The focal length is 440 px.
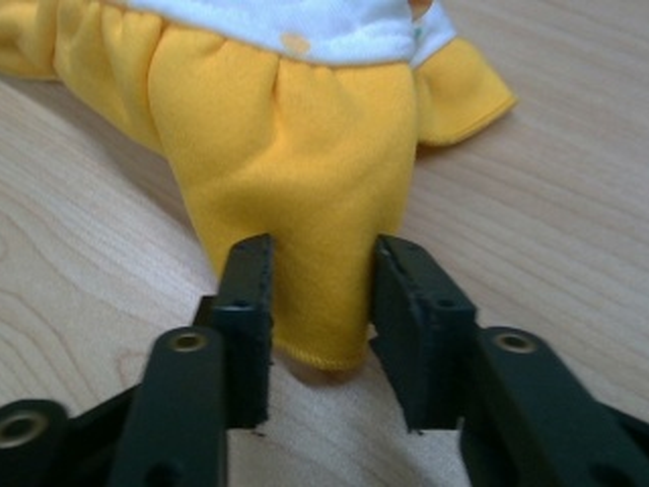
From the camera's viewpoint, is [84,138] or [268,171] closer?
[268,171]

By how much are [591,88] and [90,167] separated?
18.4 centimetres

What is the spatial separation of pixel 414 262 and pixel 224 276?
3.6 centimetres

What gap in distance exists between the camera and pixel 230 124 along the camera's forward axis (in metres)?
0.090

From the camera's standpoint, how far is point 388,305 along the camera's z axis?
8.7 cm

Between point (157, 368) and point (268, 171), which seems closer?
point (157, 368)

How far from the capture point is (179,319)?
11.9 cm

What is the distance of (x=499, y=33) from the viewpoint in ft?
0.614

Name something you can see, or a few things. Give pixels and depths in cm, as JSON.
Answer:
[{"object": "garment", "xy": [293, 153], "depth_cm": 9.2}]

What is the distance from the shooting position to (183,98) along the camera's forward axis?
0.091 m

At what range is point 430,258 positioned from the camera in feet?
0.286

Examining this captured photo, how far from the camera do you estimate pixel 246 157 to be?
9.2 cm

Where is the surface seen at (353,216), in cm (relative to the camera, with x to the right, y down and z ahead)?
(0.6, -0.6, 9.3)

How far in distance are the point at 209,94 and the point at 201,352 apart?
0.055m

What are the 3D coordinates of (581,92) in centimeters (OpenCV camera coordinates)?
(9.4, -5.6, 17.0)

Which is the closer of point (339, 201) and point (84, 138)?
point (339, 201)

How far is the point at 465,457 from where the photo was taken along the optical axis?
0.074m

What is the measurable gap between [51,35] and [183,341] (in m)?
0.132
